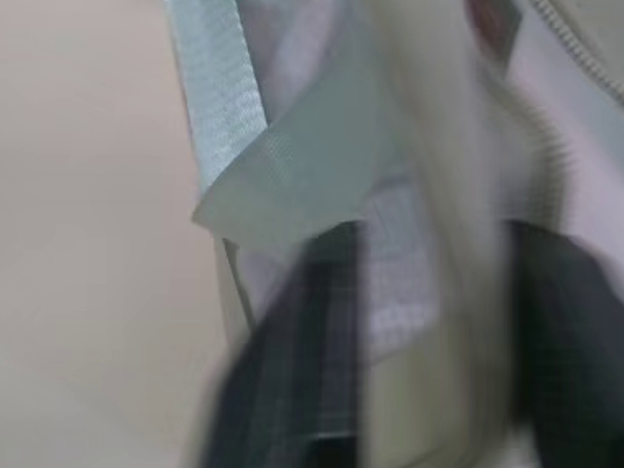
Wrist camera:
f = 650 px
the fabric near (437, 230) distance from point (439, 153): 9 millimetres.
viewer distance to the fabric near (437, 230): 78 millimetres.
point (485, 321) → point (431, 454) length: 22 millimetres.
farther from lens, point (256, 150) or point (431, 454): Point (256, 150).
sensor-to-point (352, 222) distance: 83 millimetres.
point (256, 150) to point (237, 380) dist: 94 millimetres.
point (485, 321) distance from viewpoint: 76 millimetres.
